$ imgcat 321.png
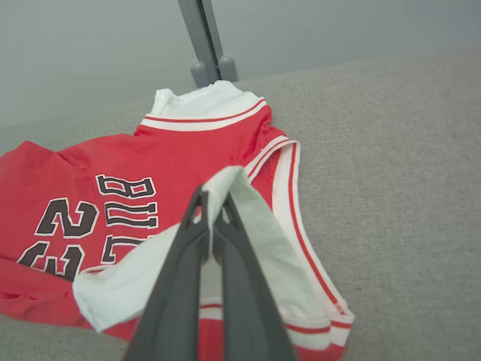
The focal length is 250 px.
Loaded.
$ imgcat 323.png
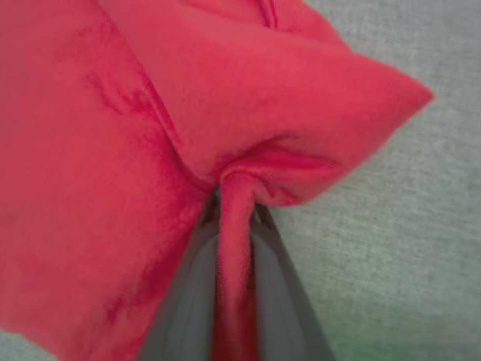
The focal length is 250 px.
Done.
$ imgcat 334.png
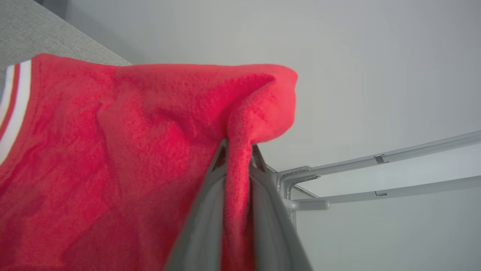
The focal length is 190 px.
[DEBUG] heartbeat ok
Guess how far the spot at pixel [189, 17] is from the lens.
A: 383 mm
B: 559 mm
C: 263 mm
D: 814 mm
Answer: A: 383 mm
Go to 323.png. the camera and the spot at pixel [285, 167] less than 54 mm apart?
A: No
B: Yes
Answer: A: No
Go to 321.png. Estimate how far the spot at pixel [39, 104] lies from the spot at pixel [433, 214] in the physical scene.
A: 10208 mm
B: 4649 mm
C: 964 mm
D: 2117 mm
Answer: C: 964 mm
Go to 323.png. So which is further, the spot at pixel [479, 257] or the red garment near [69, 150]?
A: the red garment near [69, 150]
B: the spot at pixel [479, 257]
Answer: A: the red garment near [69, 150]
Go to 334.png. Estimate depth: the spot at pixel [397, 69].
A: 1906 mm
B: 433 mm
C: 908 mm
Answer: B: 433 mm
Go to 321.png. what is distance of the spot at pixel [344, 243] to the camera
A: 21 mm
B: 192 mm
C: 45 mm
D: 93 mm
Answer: B: 192 mm
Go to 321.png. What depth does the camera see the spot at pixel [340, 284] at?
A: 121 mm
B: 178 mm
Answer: B: 178 mm
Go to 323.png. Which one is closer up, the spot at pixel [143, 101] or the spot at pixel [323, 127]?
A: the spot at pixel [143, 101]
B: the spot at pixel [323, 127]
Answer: B: the spot at pixel [323, 127]
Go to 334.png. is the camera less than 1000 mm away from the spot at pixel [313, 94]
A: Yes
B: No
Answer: A: Yes
